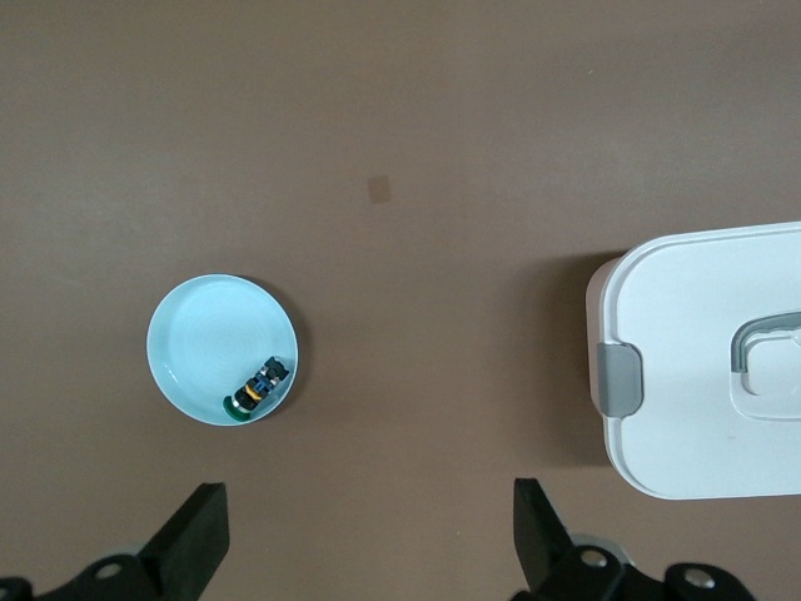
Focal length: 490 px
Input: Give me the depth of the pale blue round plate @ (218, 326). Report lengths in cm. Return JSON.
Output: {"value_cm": 59.0}
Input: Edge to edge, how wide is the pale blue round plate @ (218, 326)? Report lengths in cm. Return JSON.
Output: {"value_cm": 18.4}
